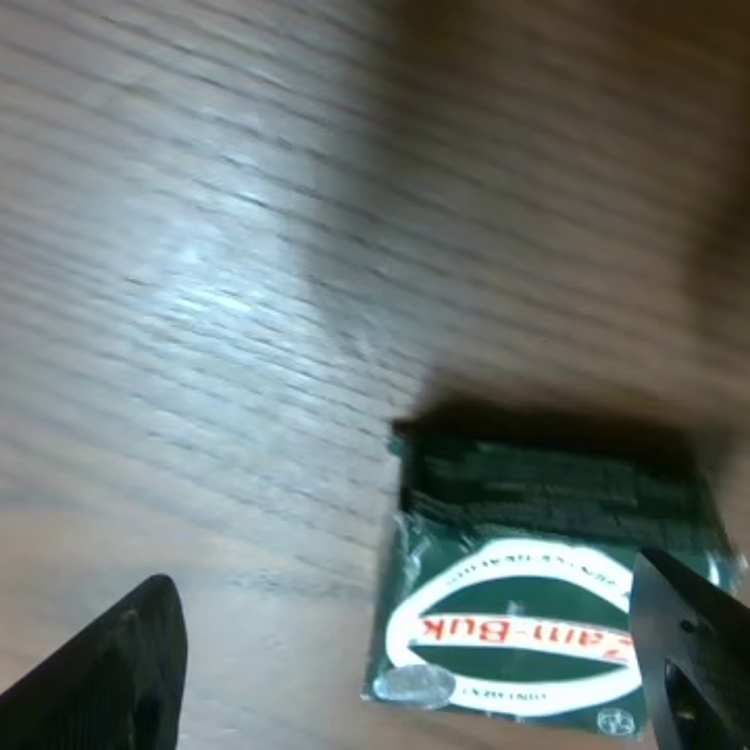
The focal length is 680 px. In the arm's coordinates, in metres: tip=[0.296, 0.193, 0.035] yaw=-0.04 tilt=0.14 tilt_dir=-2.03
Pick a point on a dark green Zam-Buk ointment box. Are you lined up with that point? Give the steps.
Dark green Zam-Buk ointment box: at (528, 519)
Going straight down, the gripper lands at: (399, 422)
Error right in the picture ~ 0.024 m
Error up in the picture ~ -0.007 m
Picture right, in the arm's axes = (cos(yaw), sin(yaw)) = (cos(-0.04), sin(-0.04)) = (0.999, -0.040)
Picture up, in the arm's axes = (-sin(yaw), cos(yaw)) = (0.040, 0.999)
Move = error right * picture right + error up * picture up = 0.024 * (0.999, -0.040) + (-0.007) * (0.040, 0.999) = (0.024, -0.008) m
Goal = tip + move = (0.296, 0.193) + (0.024, -0.008) = (0.320, 0.185) m
Distance to move = sqrt(0.024**2 + (-0.008)**2) = 0.025 m
Lined up (within 0.02 m)? 0.025 >= 0.02, so no
